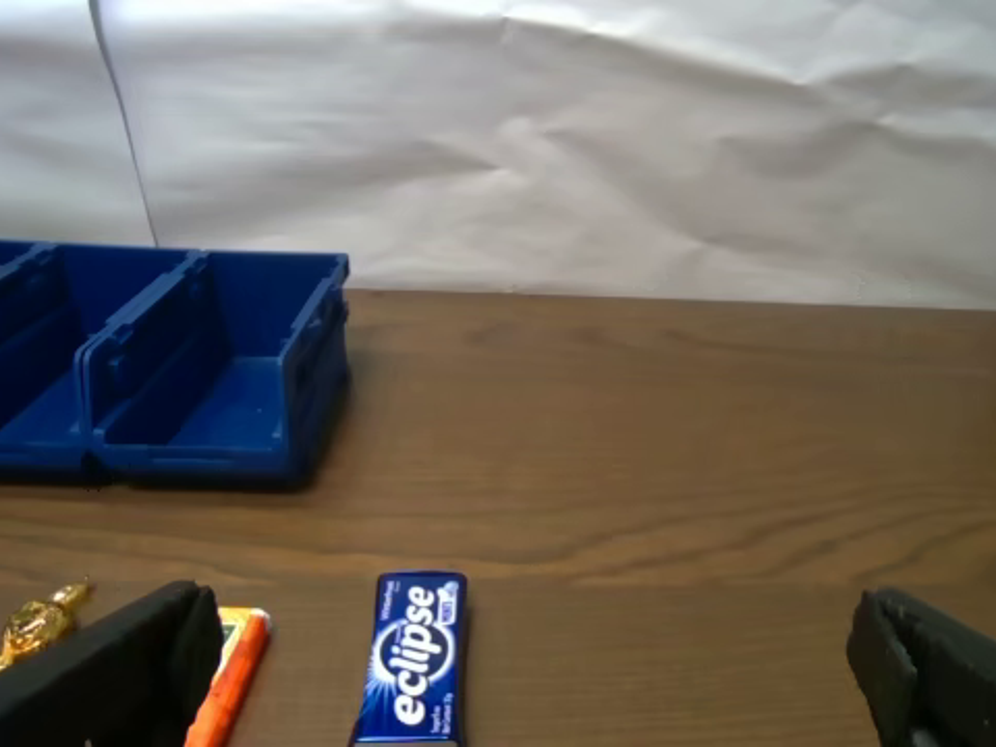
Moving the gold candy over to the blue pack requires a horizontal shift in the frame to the right.
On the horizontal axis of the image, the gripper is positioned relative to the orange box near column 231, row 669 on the right.
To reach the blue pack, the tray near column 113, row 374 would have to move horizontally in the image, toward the right.
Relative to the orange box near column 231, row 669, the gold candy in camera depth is farther.
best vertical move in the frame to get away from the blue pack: up
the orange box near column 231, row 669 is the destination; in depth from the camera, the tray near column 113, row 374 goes closer
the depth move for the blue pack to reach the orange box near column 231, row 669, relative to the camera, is closer
